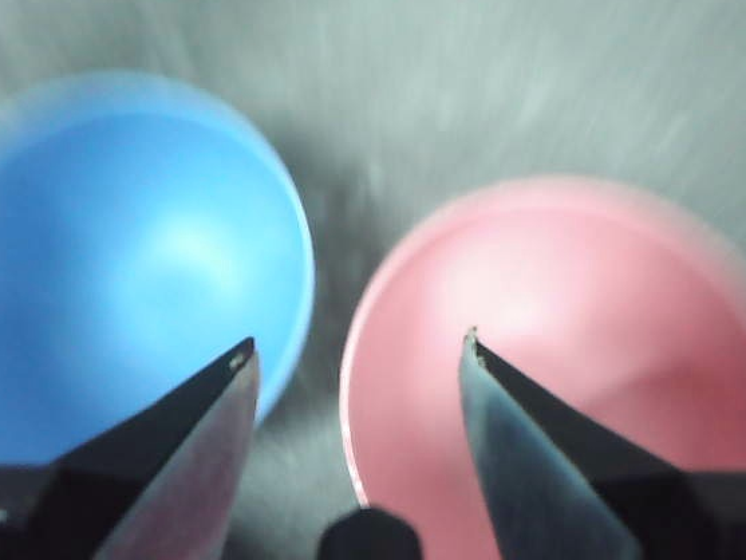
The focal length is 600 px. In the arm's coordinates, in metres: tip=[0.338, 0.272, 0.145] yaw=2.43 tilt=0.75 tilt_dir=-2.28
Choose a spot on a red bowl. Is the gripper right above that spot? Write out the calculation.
Red bowl: at (564, 359)
Going straight down, the gripper lands at: (358, 392)
Gap right in the picture ≈ 0.089 m
Gap up in the picture ≈ 0.022 m
Picture right, in the arm's axes = (cos(yaw), sin(yaw)) = (cos(2.43), sin(2.43)) = (-0.757, 0.653)
Picture up, in the arm's axes = (-sin(yaw), cos(yaw)) = (-0.653, -0.757)
Move = gap right × picture right + gap up × picture up = 0.089 × (-0.757, 0.653) + 0.022 × (-0.653, -0.757) = (-0.082, 0.041) m
Target = tip + move = (0.338, 0.272) + (-0.082, 0.041) = (0.256, 0.313) m
Distance to move = √((-0.082)² + 0.041²) = 0.092 m
Lined up (within 0.02 m)? 0.092 ≥ 0.02, so no
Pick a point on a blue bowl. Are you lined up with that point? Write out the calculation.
Blue bowl: at (95, 264)
Going straight down, the gripper lands at: (358, 392)
Gap right in the picture ≈ -0.115 m
Gap up in the picture ≈ 0.060 m
Picture right, in the arm's axes = (cos(yaw), sin(yaw)) = (cos(2.43), sin(2.43)) = (-0.757, 0.653)
Picture up, in the arm's axes = (-sin(yaw), cos(yaw)) = (-0.653, -0.757)
Move = gap right × picture right + gap up × picture up = -0.115 × (-0.757, 0.653) + 0.060 × (-0.653, -0.757) = (0.048, -0.121) m
Target = tip + move = (0.338, 0.272) + (0.048, -0.121) = (0.386, 0.151) m
Distance to move = √(0.048² + (-0.121)²) = 0.130 m
Lined up (within 0.02 m)? 0.130 ≥ 0.02, so no
